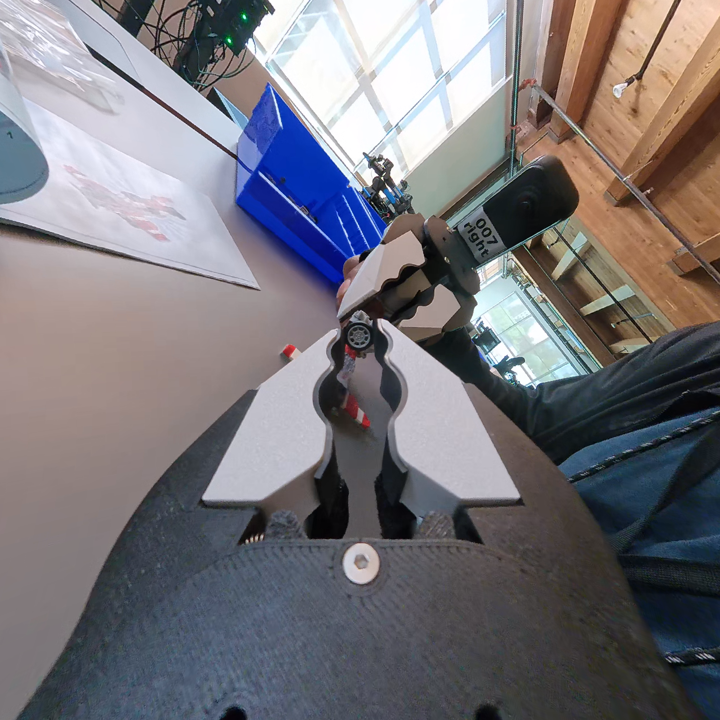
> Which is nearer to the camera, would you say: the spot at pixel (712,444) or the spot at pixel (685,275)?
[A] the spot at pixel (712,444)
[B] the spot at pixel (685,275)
A
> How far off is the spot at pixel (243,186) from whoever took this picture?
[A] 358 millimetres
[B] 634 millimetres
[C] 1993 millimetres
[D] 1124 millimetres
A
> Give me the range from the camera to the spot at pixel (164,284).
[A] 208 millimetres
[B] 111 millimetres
A
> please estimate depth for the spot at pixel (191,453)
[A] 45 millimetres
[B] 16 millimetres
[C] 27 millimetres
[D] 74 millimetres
D
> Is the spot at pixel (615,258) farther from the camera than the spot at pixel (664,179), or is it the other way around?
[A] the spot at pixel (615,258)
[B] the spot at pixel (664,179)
A
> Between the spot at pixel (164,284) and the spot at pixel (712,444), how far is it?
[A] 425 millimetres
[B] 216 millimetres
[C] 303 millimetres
A
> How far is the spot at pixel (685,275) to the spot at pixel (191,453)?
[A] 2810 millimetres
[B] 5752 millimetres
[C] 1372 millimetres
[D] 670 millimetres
B
